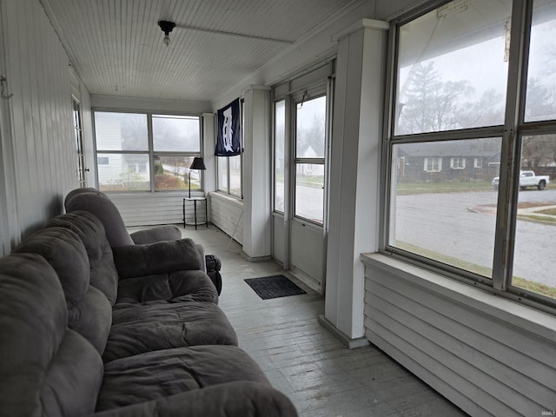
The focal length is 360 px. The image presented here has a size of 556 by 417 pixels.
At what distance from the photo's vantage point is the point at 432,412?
195 cm

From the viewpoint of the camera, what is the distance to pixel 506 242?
5.83 ft

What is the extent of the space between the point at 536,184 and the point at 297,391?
1.67 meters

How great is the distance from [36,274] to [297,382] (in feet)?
5.30

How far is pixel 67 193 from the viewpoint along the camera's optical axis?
343cm

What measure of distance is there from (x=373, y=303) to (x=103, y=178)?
6262 millimetres

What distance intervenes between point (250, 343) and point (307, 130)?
231 cm

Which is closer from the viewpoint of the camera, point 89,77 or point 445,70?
point 445,70

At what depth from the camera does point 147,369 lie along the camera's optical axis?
146cm

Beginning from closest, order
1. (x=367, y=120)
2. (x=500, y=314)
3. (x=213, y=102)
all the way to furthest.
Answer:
(x=500, y=314) → (x=367, y=120) → (x=213, y=102)

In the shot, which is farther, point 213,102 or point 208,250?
point 213,102

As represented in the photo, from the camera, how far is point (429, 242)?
7.38 feet

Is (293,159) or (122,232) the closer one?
(122,232)

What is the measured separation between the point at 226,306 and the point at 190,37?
2.61m

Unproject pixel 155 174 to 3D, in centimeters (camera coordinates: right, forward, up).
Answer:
(-253, 743, 71)

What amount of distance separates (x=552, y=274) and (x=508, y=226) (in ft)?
0.91

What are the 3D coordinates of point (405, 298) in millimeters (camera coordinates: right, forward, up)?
(807, 2291, -570)

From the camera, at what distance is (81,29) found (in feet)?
10.8

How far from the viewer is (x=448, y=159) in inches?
83.0

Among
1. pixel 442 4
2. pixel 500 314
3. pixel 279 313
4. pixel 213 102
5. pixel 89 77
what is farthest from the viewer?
pixel 213 102

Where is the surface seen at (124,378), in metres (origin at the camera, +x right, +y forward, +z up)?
(-0.60, 1.41, -0.66)

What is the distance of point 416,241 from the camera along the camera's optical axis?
235 cm

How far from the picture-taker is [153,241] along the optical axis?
3.23 m
